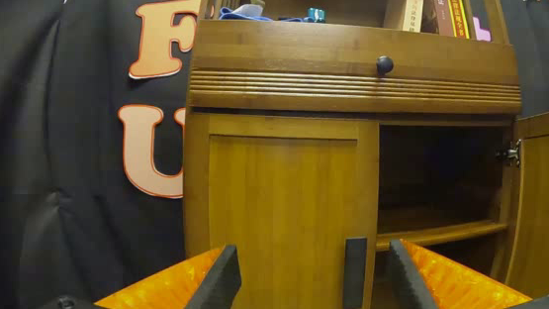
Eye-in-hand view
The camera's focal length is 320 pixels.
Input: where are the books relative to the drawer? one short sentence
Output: The books are on the shelf above the drawer, toward the right.
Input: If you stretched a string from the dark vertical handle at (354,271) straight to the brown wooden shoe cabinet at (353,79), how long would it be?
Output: 12.8 in.
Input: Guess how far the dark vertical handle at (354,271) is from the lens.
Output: 17.2 in.
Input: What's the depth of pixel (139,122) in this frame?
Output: 36.6 in.
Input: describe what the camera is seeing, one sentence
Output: A brown wooden cabinet with its right door open and an empty-looking shelf inside, in front of a black backdrop with orange-edged letters, with gripper fingers at the bottom of the view.
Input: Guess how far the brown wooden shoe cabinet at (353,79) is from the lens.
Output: 17.2 in.
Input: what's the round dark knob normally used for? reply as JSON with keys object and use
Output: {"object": "round dark knob", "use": "gripping to pull the drawer open or push it shut"}
